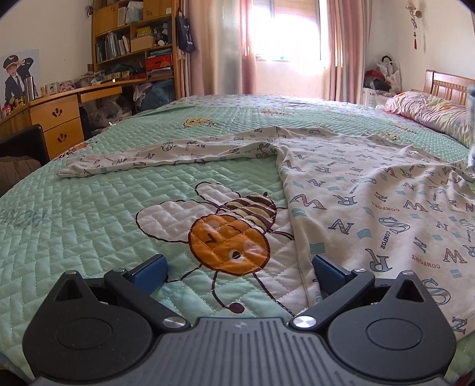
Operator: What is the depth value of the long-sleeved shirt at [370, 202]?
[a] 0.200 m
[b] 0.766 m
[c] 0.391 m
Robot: [a]
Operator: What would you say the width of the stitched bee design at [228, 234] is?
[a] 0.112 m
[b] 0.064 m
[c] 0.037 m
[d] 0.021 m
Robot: [b]
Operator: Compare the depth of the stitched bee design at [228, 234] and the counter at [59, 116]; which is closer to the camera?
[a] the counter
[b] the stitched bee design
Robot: [b]
